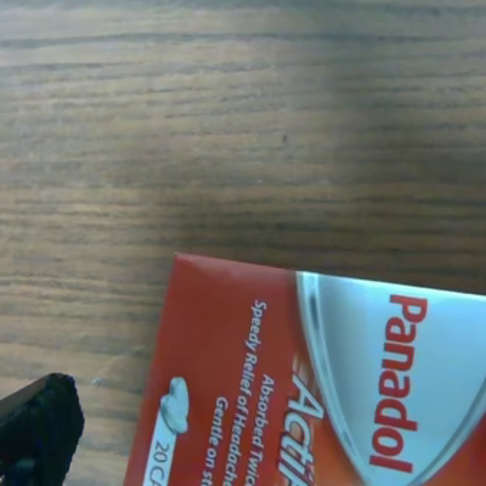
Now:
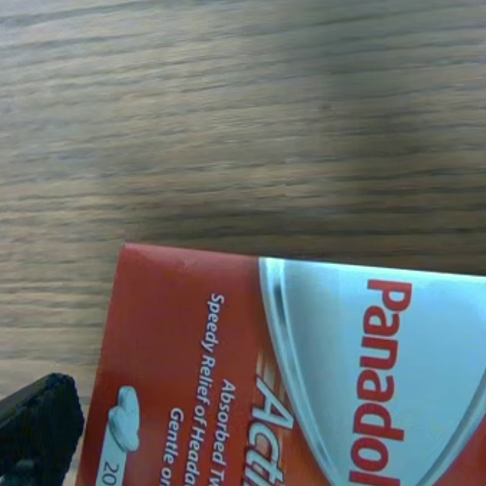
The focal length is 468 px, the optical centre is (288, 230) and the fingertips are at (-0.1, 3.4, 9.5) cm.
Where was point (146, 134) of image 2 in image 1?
[134, 151]
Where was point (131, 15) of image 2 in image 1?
[125, 45]
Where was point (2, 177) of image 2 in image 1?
[3, 182]
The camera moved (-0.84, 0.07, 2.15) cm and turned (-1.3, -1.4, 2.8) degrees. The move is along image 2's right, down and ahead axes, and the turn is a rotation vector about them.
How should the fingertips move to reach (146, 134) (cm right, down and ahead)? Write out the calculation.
Same point in image 1: (134, 151)
Lens distortion: small
Without the rotation = (134, 151) rotated by (1.3, 1.4, -2.8) degrees = (142, 148)
Parallax in y = 148 − 134 = 14 px
Pixels from centre = 148 − 230 = -82 px
Depth = (focal length × move down − pixels from centre × move ahead) / parallax = (468 × 0.07 − (-82) × 2.15) / 14 = (32.76 − (-176.3)) / 14 = 209.06 / 14 = 14.9 cm
Right of the camera = (x − centre x) × depth / focal length = (146 − 288) × 14.9 / 468 = -4.5 cm
Down from the camera = (y − centre y) × depth / focal length = (134 − 230) × 14.9 / 468 = -3.1 cm
From the fingertips = (right, down, depth) − fingertips = (-4.5, -3.1, 14.9) − (-0.1, 3.4, 9.5) = (-4.4, -6.5, 5.4) cm
If I closed now, would that point be between the fingertips? no
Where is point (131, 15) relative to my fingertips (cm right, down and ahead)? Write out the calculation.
Same point in image 1: (125, 45)
Lens distortion: small
Without the rotation = (125, 45) rotated by (1.3, 1.4, -2.8) degrees = (127, 42)
Parallax in y = 42 − 15 = 27 px
Pixels from centre = 42 − 230 = -188 px
Depth = (focal length × move down − pixels from centre × move ahead) / parallax = (468 × 0.07 − (-188) × 2.15) / 27 = (32.76 − (-404.2)) / 27 = 436.96 / 27 = 16.2 cm
Right of the camera ≈ -5.5 cm
Down from the camera ≈ -7.6 cm
From the fingertips = (right, down, depth) − fingertips = (-5.5, -7.6, 16.2) − (-0.1, 3.4, 9.5) = (-5.4, -11.0, 6.7) cm
If I closed now, would that point be between the fingertips? no
